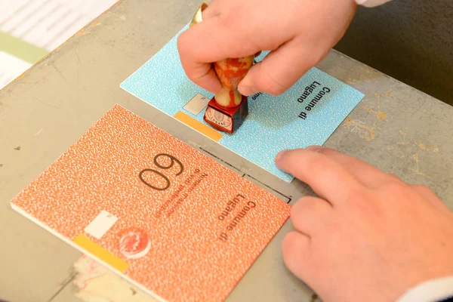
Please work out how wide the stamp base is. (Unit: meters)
Approximately 0.035 metres

